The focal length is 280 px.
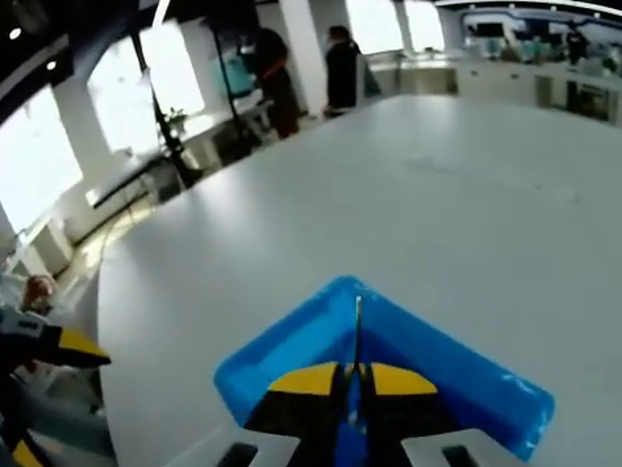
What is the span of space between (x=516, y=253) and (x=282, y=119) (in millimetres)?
2435

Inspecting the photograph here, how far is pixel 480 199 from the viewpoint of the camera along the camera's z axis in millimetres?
315

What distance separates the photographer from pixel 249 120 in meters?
2.168

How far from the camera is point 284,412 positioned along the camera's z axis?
0.221ft

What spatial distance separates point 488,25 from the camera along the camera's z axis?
2.898 meters

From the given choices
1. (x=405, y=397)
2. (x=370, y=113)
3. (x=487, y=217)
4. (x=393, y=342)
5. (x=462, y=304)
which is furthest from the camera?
(x=370, y=113)

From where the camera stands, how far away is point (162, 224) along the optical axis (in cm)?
54.5

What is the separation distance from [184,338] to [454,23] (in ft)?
21.712

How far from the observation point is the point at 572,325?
142 mm

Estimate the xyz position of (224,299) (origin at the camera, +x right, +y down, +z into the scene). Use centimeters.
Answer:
(-10.0, 7.4, 30.0)

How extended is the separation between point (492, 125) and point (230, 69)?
1.681m

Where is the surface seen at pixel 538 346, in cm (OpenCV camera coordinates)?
(16.9, 9.0, 14.6)

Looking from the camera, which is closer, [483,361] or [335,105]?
[483,361]

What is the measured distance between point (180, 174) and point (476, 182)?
0.870m

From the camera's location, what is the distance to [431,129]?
578 mm

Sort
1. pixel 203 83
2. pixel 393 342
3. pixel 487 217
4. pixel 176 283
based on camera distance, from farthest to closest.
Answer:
pixel 203 83
pixel 176 283
pixel 487 217
pixel 393 342

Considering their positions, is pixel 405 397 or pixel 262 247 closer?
pixel 405 397

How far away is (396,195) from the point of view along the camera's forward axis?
377 millimetres

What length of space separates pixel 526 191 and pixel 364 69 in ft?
4.614

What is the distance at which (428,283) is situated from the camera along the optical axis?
23.8 cm

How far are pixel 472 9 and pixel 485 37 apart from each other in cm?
127.4

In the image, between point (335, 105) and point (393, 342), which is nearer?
point (393, 342)

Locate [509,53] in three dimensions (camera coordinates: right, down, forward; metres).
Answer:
(3.193, -3.061, 3.033)
